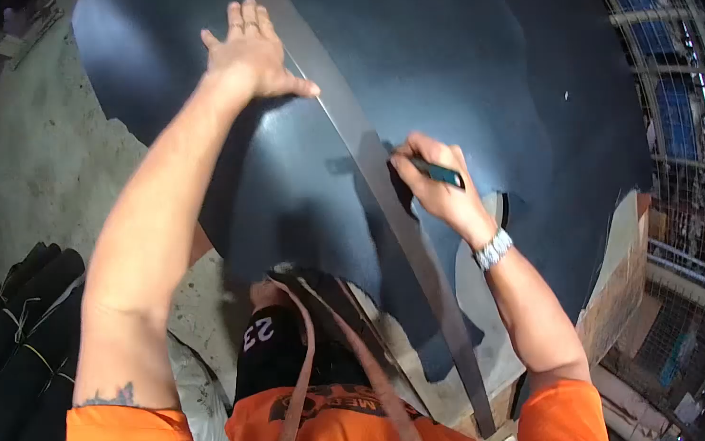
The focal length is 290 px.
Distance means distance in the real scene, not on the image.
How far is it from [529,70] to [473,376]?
0.657 metres

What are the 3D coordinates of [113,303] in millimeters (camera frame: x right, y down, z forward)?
(-162, 53, 143)

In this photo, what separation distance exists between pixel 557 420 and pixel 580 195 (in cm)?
52.9

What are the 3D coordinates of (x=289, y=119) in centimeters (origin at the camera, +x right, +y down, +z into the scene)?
(-7.9, -13.1, 35.6)

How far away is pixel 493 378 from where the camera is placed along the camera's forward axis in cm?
58.0

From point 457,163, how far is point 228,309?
4.032 ft

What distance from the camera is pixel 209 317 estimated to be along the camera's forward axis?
1.194 m

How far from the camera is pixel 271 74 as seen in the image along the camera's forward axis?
266mm

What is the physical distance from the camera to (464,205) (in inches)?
12.05

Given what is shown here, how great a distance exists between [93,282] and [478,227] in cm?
36.2

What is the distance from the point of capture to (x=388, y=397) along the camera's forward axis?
22.8cm

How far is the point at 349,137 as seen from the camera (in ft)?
1.232

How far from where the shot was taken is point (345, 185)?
39.0cm

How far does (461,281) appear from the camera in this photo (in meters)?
0.486

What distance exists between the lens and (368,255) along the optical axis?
1.375 feet

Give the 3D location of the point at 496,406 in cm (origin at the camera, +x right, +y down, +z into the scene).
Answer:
(45.5, 54.4, 67.3)

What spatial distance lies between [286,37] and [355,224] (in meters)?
0.278
